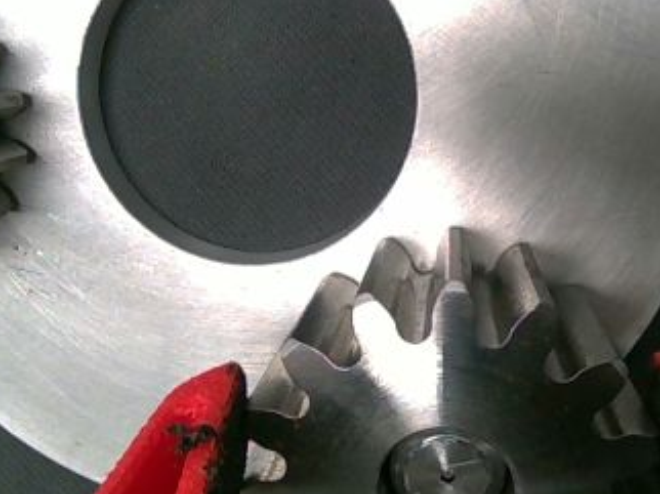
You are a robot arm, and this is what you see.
Along the viewing direction, how far away is the round steel plate @ <576, 107>?
[A] 11.0 cm
[B] 16.9 cm
[C] 7.1 cm
Answer: [A]
How much distance separates the camera from point <249, 19>?
[A] 70.9 cm
[B] 39.1 cm
[C] 21.6 cm
[D] 11.9 cm
Answer: [D]
Give me the range from the camera to point <544, 201>.
[A] 5.7 cm
[B] 2.9 cm
[C] 11.4 cm
Answer: [C]
Estimate, in the real 3D scene, the distance from the round steel plate @ <576, 107> to point <544, 201>.
Answer: 1.4 cm
Between point <193, 466> and point <535, 247>, how far is it?
[A] 64.6 cm
[B] 13.4 cm
[C] 6.1 cm
[D] 29.5 cm
Answer: [C]
Tell me: point <642, 263> or point <193, 466>, which is nearer the camera?
[A] point <193, 466>
[B] point <642, 263>
Answer: [A]
Depth to point <132, 380>, please.
[A] 21.9 cm
[B] 12.9 cm
Answer: [B]
depth from camera for point <287, 287>
[A] 30.3 cm
[B] 12.3 cm
[C] 19.3 cm
Answer: [B]
